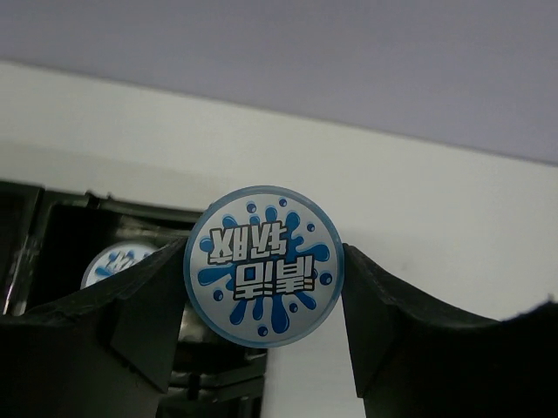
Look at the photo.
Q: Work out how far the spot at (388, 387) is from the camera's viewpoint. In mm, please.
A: 81 millimeters.
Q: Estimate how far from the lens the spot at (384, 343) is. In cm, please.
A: 8.3 centimeters.
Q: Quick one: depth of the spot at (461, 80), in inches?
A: 11.3 inches.
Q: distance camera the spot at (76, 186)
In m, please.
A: 0.323 meters.
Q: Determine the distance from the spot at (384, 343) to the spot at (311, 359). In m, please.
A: 0.264 meters.
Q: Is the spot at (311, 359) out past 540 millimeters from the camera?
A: No.
